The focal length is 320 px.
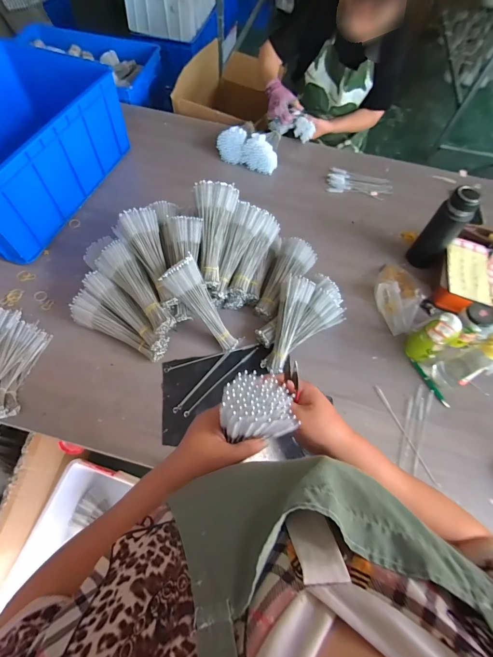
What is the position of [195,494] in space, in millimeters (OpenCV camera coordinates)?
(-47, 154, 300)

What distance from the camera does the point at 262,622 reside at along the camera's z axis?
183mm

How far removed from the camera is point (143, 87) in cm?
133.3

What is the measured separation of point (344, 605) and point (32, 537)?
1165mm

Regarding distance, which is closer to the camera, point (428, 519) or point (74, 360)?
point (428, 519)

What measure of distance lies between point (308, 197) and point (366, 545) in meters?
1.061

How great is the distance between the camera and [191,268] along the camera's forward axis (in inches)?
27.23

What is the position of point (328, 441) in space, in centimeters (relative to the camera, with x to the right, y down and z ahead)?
(9.6, 13.3, 37.9)

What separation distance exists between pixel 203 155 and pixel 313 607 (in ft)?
4.030

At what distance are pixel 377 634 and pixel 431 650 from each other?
0.088 ft

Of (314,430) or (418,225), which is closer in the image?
(314,430)

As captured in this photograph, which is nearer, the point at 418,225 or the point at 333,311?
the point at 333,311

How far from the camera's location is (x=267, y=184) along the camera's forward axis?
1.116m

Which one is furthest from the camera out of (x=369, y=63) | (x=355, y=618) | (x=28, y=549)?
(x=369, y=63)

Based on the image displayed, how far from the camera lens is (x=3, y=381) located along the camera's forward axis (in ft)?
2.346

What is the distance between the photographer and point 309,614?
0.189m

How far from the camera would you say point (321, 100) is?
1.214 meters

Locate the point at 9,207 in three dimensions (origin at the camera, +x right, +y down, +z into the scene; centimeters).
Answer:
(-57.5, -29.4, 78.3)

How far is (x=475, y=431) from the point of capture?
2.493 feet

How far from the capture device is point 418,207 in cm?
100.2

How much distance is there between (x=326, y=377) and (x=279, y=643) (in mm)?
663

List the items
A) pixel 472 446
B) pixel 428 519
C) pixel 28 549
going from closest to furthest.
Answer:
1. pixel 428 519
2. pixel 472 446
3. pixel 28 549

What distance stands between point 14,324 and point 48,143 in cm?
47.0
